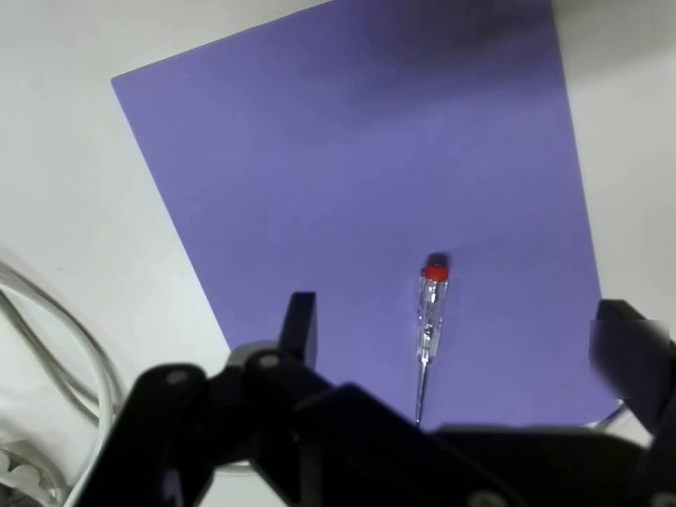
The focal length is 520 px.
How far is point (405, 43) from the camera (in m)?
0.301
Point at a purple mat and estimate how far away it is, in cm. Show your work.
Position in the image: (359, 177)
Opposite edges: (188, 257), (582, 191)
Size in pixels = √((582 - 188)² + (257 - 191)²) = 399 px
Actual size ≈ 26.2 cm
Depth = focal length × actual size / size in pixels = 520 × 26.2 / 399 = 34.1 cm
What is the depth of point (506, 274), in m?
0.349
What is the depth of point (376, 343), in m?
0.369
